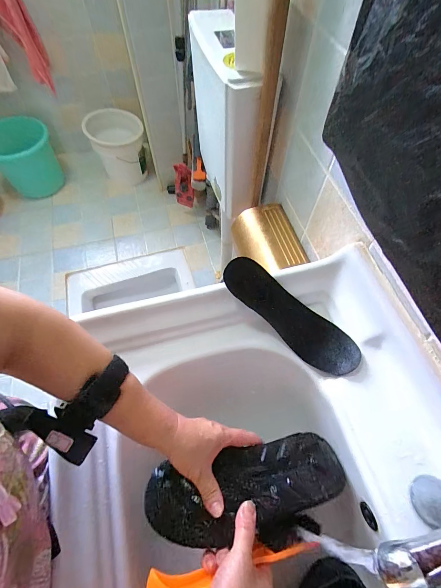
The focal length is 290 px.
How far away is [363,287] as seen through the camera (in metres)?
0.425

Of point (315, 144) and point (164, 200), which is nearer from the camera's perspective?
point (315, 144)

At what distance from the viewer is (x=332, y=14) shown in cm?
43.0

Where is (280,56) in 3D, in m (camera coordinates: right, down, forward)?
(0.113, -0.442, 0.526)

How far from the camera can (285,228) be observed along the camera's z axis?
2.169 ft

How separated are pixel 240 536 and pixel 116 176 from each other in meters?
1.752

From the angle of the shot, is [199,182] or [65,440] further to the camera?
[199,182]

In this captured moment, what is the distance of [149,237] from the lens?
1.552m

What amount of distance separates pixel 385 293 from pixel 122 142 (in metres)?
1.446

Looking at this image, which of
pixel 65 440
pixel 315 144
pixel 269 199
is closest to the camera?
pixel 65 440

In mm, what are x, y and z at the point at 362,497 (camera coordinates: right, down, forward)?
(183, 257, 372)

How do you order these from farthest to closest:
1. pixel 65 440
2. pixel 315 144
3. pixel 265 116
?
pixel 265 116
pixel 315 144
pixel 65 440

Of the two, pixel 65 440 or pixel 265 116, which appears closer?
pixel 65 440

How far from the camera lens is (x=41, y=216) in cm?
155.0

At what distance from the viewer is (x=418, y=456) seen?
35.1cm

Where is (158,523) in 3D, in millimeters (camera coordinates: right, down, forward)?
(-69, 259, 343)

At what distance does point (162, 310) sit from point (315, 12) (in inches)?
20.69

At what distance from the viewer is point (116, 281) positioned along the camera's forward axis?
143.0cm

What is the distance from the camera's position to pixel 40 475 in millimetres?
327

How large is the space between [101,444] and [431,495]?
0.389 metres

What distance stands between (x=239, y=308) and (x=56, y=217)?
146.9 cm

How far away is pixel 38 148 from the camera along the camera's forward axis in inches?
57.68

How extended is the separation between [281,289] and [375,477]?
273 mm
